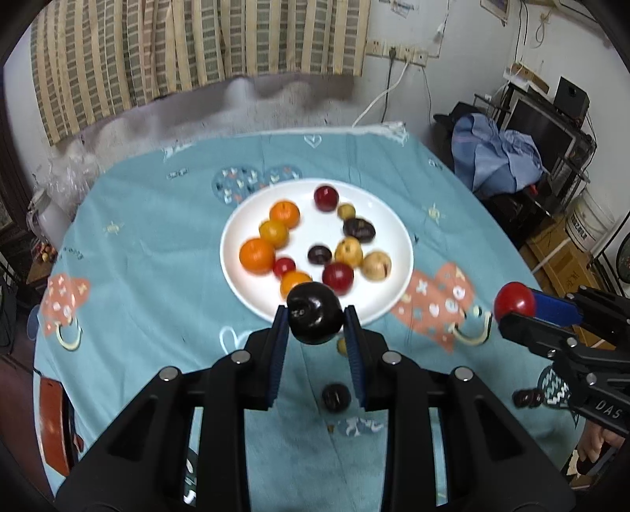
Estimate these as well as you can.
Judging by the image, how wide do you think the dark fruit seen at column 327, row 198 is?
a. 6.8 centimeters
b. 2.0 centimeters
c. 3.7 centimeters
=> c
The small red fruit seen at column 283, row 265 from the white plate seen at column 259, row 292, distance?
a. 16.8 centimeters
b. 4.4 centimeters
c. 8.6 centimeters
d. 32.8 centimeters
=> b
For the dark fruit seen at column 327, row 198 and the white plate, whose distance to the camera is larger?
a. the white plate
b. the dark fruit
=> b
